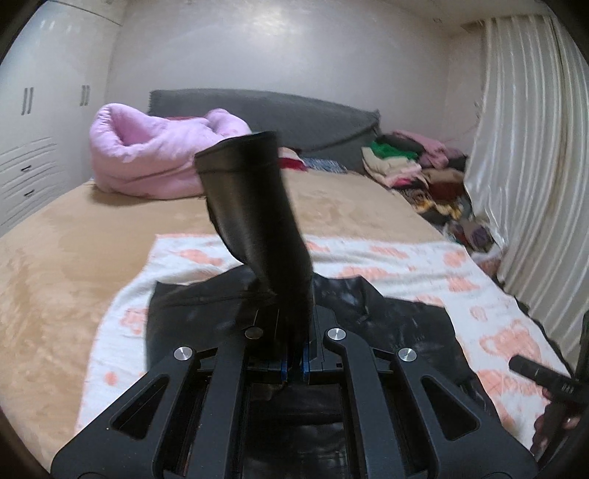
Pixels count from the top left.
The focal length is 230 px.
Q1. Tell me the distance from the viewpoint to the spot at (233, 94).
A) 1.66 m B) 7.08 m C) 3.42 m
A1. A

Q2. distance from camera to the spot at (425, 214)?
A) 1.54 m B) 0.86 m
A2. A

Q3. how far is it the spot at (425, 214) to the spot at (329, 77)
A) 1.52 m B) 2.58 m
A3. A

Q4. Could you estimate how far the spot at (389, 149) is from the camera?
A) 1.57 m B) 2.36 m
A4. A

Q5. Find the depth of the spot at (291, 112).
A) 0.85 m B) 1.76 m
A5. B

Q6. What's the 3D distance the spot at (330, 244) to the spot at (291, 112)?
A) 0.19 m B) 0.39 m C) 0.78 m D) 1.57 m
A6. D

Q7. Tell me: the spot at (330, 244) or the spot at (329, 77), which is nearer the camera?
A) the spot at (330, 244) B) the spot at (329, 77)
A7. A

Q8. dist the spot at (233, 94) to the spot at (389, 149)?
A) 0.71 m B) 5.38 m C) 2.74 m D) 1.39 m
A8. D

